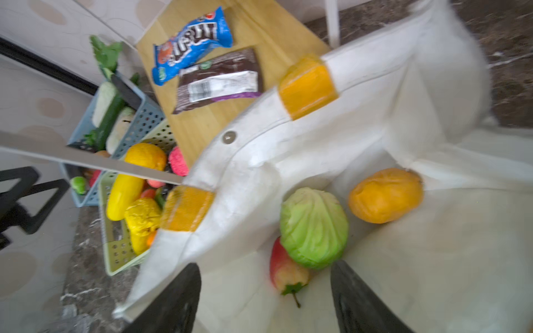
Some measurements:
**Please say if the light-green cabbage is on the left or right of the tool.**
Right

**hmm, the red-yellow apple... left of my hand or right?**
Right

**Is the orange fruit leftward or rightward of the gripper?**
Right

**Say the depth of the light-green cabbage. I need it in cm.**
22.3 cm

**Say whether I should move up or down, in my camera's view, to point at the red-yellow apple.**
Down

